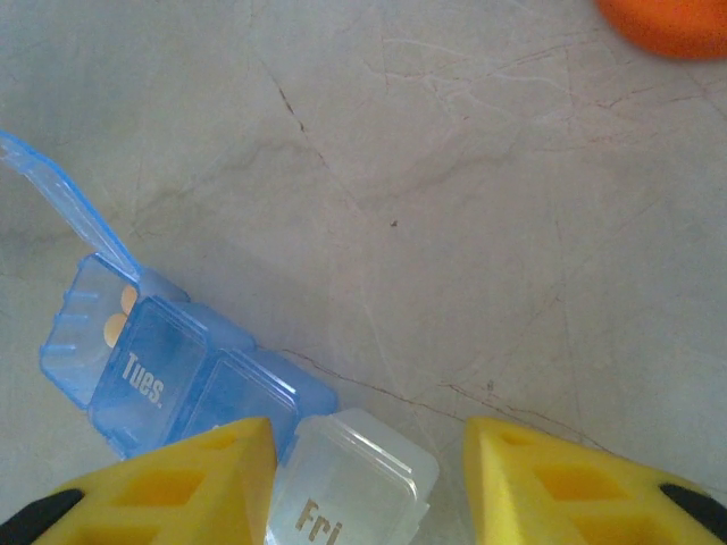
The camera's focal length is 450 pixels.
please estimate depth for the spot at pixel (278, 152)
132 millimeters
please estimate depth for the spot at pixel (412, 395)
108 millimeters
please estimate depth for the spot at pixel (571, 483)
71 millimeters
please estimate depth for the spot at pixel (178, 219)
145 millimeters
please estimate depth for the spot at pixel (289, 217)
128 millimeters
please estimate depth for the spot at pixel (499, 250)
104 millimeters
